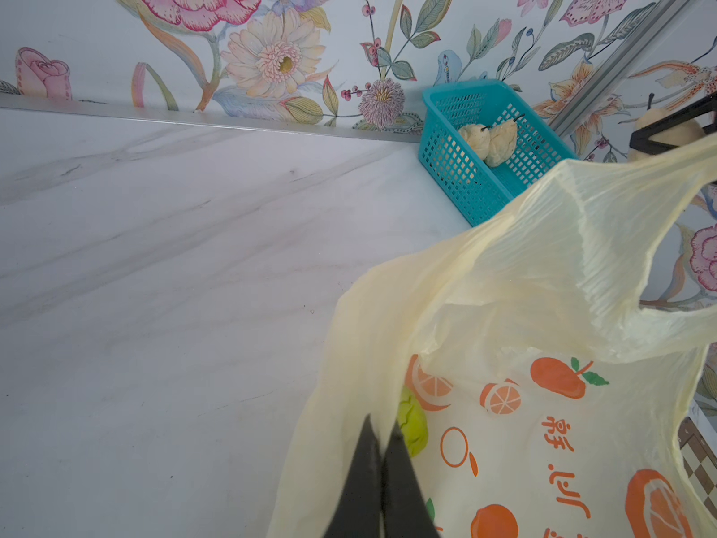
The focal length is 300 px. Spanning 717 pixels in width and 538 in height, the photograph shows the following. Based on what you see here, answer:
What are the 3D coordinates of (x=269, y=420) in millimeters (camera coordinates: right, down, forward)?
(-81, 131, 291)

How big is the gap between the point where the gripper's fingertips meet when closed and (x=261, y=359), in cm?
24.4

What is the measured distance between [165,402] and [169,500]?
6.9 cm

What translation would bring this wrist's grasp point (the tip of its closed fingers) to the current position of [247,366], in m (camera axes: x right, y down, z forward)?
(-0.115, 0.040, 0.211)

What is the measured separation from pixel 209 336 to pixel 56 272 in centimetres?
14.1

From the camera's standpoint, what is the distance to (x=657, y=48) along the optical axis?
0.52 metres

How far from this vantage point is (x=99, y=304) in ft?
0.97

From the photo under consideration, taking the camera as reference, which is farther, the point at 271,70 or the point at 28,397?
the point at 271,70

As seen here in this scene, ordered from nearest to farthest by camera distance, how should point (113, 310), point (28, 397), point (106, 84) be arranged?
point (28, 397) → point (113, 310) → point (106, 84)

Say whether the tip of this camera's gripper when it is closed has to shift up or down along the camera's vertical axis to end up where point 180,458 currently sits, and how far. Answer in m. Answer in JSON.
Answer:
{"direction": "down", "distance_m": 0.097}

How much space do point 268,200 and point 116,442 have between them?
0.873 ft

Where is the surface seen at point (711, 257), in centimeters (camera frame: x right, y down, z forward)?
(62.9, -1.9, 48.3)

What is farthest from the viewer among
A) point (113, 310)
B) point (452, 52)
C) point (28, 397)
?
point (452, 52)

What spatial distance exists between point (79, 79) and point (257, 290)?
1.087 feet

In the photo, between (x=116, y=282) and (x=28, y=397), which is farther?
(x=116, y=282)

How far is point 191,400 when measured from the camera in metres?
0.28

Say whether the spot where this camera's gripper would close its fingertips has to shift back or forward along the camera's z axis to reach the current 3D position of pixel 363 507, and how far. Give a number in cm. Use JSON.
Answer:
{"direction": "back", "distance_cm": 3.3}

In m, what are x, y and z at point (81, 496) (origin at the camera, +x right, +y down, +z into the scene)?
(-0.198, 0.154, 0.239)

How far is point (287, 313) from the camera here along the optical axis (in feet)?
1.12

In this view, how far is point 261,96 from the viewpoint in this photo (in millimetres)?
462

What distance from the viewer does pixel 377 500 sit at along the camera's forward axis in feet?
0.21

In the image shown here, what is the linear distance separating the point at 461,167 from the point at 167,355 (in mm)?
424

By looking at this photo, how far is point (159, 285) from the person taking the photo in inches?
12.48

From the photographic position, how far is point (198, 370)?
294 millimetres

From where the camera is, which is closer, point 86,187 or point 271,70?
point 86,187

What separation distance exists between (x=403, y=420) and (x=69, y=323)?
29.5 cm

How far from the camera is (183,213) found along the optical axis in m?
0.36
